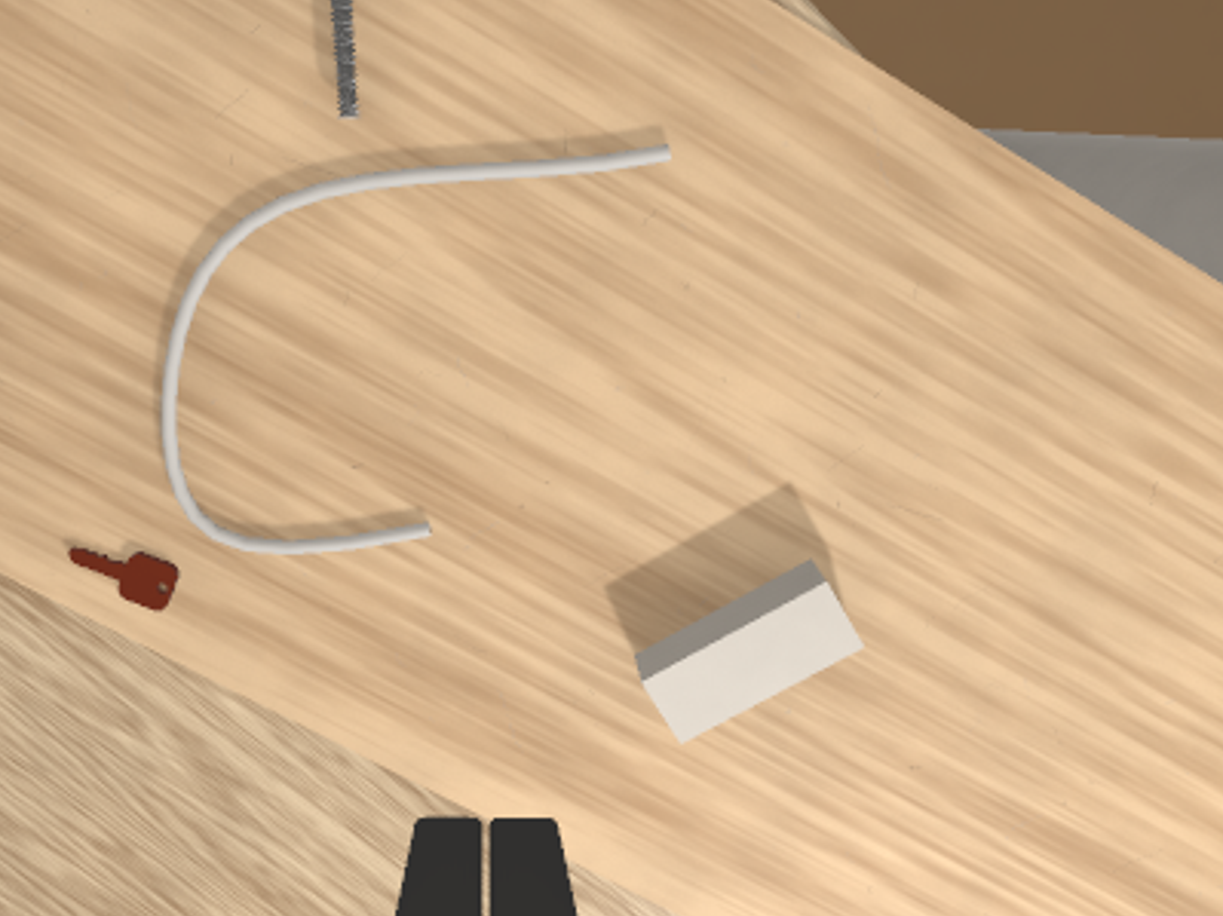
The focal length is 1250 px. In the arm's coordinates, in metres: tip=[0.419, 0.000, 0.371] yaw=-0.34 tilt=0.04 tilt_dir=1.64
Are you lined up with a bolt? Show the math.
Bolt: at (341, 10)
Spot straight below the gripper: (498, 387)
Offset right in the image ≈ -0.050 m
Offset up in the image ≈ 0.126 m
Image right, in the arm's axes = (cos(yaw), sin(yaw)) = (cos(-0.34), sin(-0.34)) = (0.943, -0.333)
Image up, in the arm's axes = (-sin(yaw), cos(yaw)) = (0.333, 0.943)
Move = offset right * image right + offset up * image up = -0.050 * (0.943, -0.333) + 0.126 * (0.333, 0.943) = (-0.005, 0.135) m
Target = tip + move = (0.419, 0.000) + (-0.005, 0.135) = (0.414, 0.135) m
Distance to move = sqrt((-0.005)^2 + 0.135^2) = 0.135 m
Lined up (within 0.02 m)? 0.135 >= 0.02, so no
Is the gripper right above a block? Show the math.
Block: at (746, 651)
Spot straight below the gripper: (498, 387)
Offset right in the image ≈ 0.090 m
Offset up in the image ≈ -0.092 m
Image right, in the arm's axes = (cos(yaw), sin(yaw)) = (cos(-0.34), sin(-0.34)) = (0.943, -0.333)
Image up, in the arm's axes = (-sin(yaw), cos(yaw)) = (0.333, 0.943)
Move = offset right * image right + offset up * image up = 0.090 * (0.943, -0.333) + (-0.092) * (0.333, 0.943) = (0.054, -0.117) m
Target = tip + move = (0.419, 0.000) + (0.054, -0.117) = (0.473, -0.117) m
Distance to move = sqrt(0.054^2 + (-0.117)^2) = 0.129 m
Lined up (within 0.02 m)? 0.129 >= 0.02, so no
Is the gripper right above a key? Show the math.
Key: at (133, 577)
Spot straight below the gripper: (498, 387)
Offset right in the image ≈ -0.137 m
Offset up in the image ≈ -0.072 m
Image right, in the arm's axes = (cos(yaw), sin(yaw)) = (cos(-0.34), sin(-0.34)) = (0.943, -0.333)
Image up, in the arm's axes = (-sin(yaw), cos(yaw)) = (0.333, 0.943)
Move = offset right * image right + offset up * image up = -0.137 * (0.943, -0.333) + (-0.072) * (0.333, 0.943) = (-0.153, -0.022) m
Target = tip + move = (0.419, 0.000) + (-0.153, -0.022) = (0.266, -0.022) m
Distance to move = sqrt((-0.153)^2 + (-0.022)^2) = 0.155 m
Lined up (within 0.02 m)? 0.155 >= 0.02, so no
